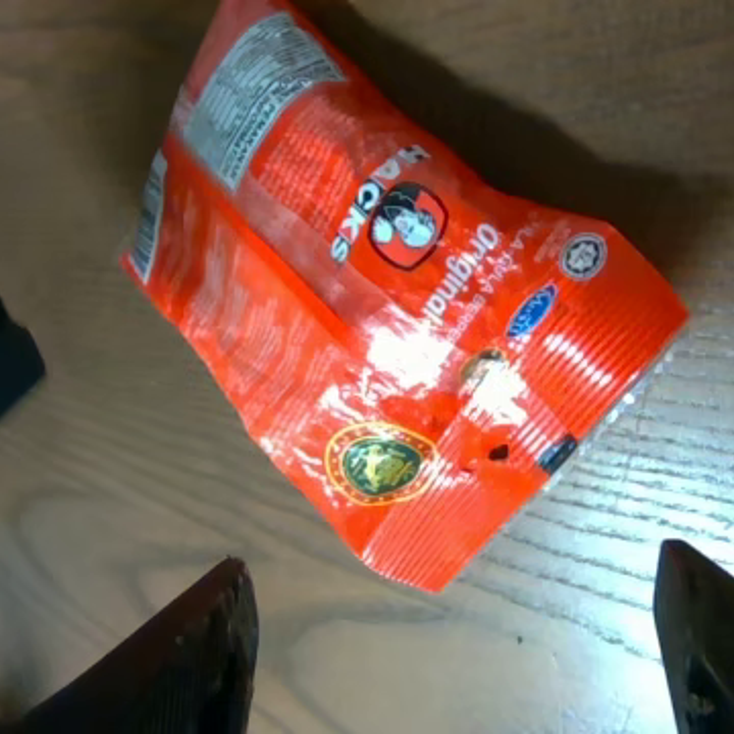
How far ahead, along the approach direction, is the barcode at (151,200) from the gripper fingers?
0.122 m

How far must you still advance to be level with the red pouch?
0.058 m

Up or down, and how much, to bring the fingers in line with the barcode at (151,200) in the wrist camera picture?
up: 0.035 m

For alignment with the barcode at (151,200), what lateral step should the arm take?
left: 0.084 m

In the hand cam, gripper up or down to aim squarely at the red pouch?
up

